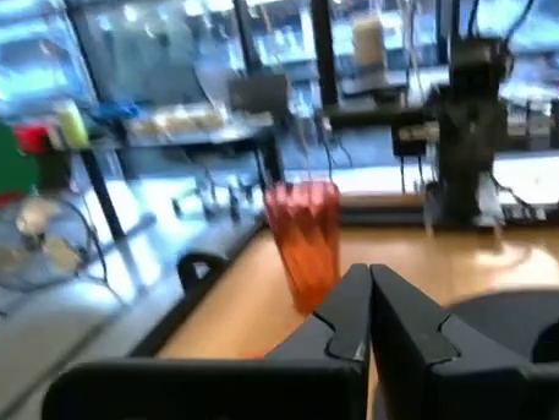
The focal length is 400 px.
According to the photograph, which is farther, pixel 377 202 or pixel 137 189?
pixel 137 189

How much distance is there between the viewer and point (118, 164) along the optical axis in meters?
3.997

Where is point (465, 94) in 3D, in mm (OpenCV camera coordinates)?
(229, -142, 464)

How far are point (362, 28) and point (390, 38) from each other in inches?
3.88

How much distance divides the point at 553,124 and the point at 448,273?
22.6 centimetres

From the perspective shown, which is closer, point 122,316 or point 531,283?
point 531,283

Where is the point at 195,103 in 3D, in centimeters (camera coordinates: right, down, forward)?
(-61.9, -79.5, 306.0)

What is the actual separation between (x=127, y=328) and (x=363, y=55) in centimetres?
160.5

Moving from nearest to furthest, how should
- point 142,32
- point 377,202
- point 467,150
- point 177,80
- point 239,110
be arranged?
point 467,150, point 377,202, point 239,110, point 177,80, point 142,32

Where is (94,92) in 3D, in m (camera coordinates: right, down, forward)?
(-1.767, -1.135, 4.055)

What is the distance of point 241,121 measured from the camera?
2.251 m

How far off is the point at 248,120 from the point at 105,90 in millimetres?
2381

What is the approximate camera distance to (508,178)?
0.701 metres

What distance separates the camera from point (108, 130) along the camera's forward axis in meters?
2.433

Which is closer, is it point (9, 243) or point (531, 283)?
point (531, 283)

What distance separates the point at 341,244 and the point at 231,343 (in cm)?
25.2

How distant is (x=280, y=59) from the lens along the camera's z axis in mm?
3421

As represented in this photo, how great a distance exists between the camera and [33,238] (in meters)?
2.355

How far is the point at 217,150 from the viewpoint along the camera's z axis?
102.29 inches

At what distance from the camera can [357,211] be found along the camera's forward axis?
717 mm

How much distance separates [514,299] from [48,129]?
252.3 centimetres

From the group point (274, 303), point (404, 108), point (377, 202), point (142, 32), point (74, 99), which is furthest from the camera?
point (74, 99)

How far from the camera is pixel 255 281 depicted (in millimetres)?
596
